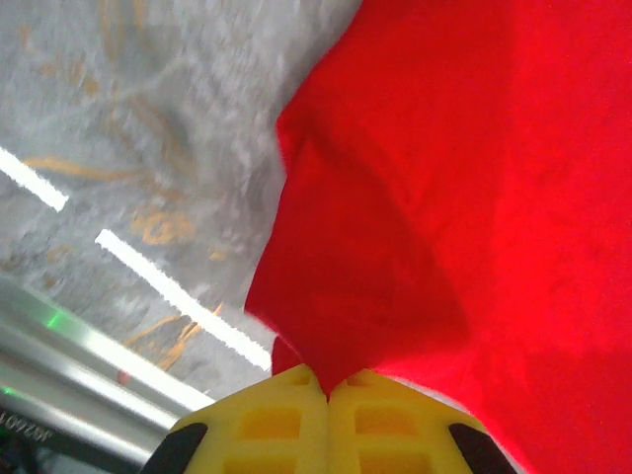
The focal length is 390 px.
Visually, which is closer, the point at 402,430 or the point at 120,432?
the point at 402,430

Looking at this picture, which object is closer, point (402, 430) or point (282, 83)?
point (402, 430)

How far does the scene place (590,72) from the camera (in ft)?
0.631

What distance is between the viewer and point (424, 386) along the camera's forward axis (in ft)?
0.753

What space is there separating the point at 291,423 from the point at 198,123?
116mm

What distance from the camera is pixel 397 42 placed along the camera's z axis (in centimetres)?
15.9

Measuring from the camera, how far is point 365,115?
0.172 m

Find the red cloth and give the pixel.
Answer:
(463,197)

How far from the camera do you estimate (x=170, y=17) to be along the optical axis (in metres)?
0.130

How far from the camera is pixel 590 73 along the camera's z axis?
0.193 metres

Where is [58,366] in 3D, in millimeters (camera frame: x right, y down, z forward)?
(-114, 56, 166)

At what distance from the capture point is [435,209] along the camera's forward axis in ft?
0.665

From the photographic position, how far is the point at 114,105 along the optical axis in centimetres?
13.5

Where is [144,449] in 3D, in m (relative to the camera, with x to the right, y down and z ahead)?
(-0.092, 0.111, 0.200)

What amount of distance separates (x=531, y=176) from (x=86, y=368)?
0.795 feet

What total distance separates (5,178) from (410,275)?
18.0cm

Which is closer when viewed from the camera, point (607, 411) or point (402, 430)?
point (402, 430)

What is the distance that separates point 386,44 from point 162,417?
0.204 m
